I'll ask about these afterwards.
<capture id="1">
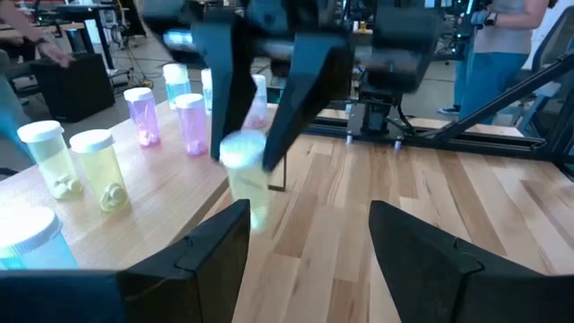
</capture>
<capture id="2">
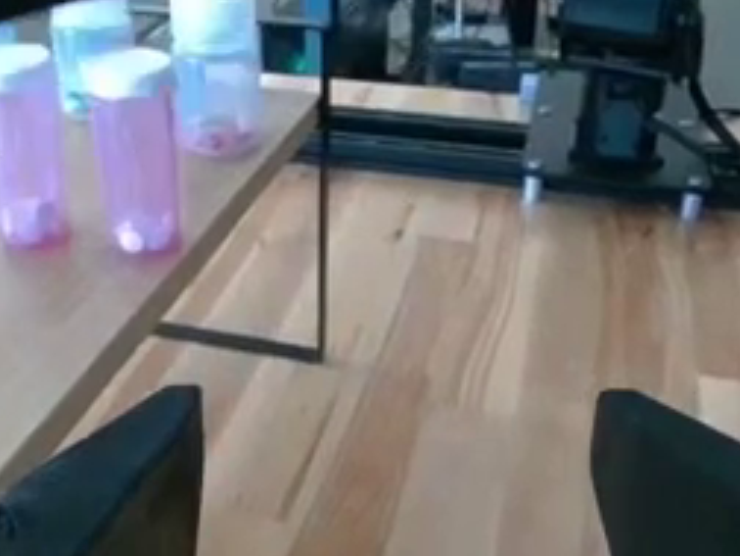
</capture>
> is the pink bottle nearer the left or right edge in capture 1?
left
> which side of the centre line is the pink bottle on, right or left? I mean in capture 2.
left
